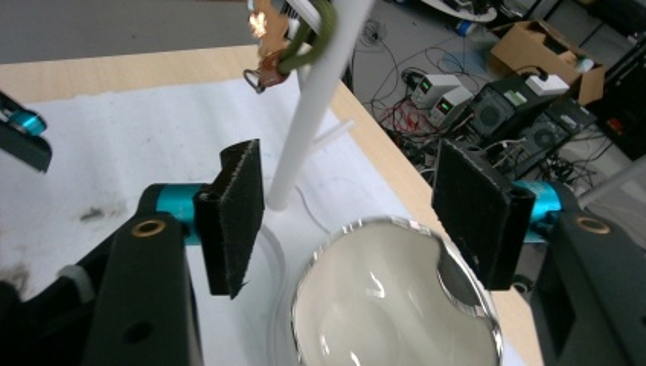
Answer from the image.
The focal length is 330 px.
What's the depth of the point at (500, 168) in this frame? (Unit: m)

Its depth is about 1.500 m.

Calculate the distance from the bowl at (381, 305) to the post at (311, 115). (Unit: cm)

15.8 cm

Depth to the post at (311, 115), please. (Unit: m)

About 0.224 m from the camera.

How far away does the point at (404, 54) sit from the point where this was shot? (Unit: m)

I'd say 1.991 m.

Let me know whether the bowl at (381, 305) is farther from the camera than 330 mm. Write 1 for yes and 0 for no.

0

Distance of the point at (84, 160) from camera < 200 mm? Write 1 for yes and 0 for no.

0

